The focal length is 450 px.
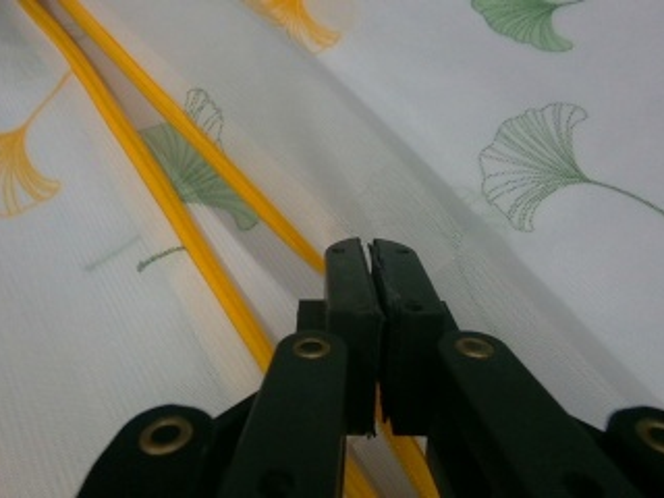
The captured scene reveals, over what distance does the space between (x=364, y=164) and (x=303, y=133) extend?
2.3cm

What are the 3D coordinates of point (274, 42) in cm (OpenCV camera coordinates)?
(-2.2, -7.9, 17.2)

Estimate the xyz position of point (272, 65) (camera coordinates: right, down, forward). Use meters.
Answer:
(-0.022, -0.068, 0.166)

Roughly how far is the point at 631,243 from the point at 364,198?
8.3 cm

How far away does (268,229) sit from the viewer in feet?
0.448

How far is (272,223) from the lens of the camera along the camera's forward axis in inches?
5.41

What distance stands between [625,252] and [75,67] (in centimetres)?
19.6

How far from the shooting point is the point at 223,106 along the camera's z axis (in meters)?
0.156

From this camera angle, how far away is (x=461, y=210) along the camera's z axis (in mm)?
142

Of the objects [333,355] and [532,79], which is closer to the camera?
[333,355]

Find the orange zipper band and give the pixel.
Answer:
[158, 187]

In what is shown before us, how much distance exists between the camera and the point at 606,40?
0.178 meters

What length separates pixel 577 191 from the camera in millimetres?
146

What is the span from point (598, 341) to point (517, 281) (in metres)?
0.026

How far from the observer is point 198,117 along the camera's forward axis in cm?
15.5

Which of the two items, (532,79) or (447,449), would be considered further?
(532,79)

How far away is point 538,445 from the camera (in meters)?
0.051

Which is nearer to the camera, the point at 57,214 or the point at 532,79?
the point at 57,214
